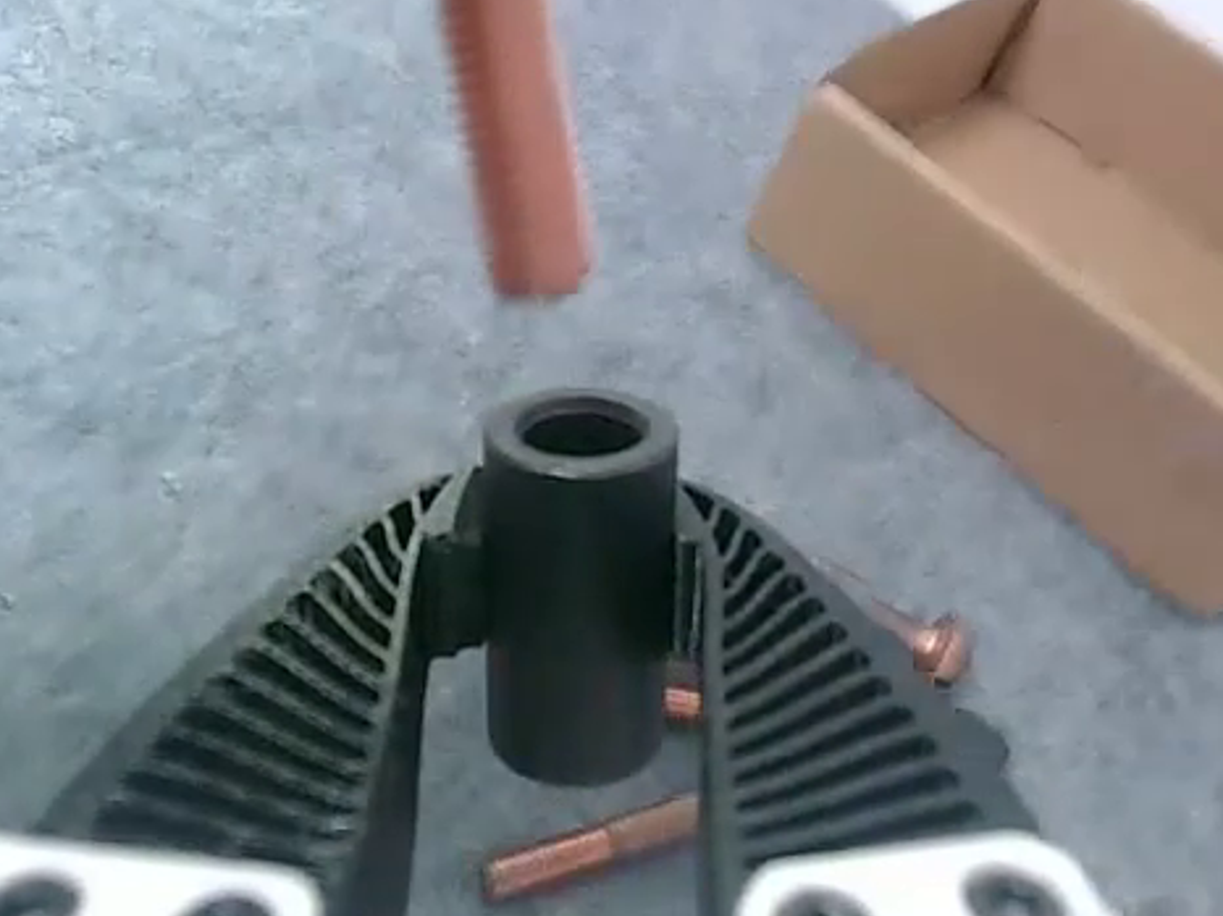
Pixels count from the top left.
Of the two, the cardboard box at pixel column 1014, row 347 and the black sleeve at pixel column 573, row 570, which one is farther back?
I'd go with the cardboard box.
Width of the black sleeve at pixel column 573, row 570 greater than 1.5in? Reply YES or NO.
NO
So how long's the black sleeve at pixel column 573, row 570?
1.7in end to end.
